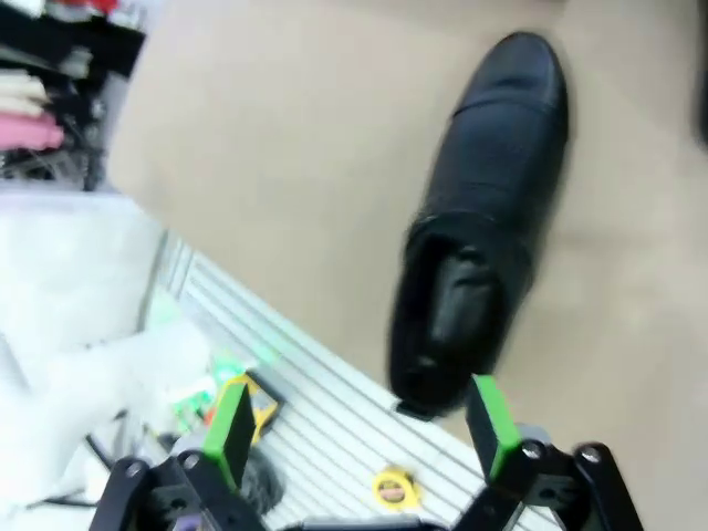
1. i need the depth for the black shoe seen at (476, 232)
I need it in inches.
7.5 inches
2. From this photo, how wide is the black shoe seen at (476, 232)? I need it in inches.
2.7 inches
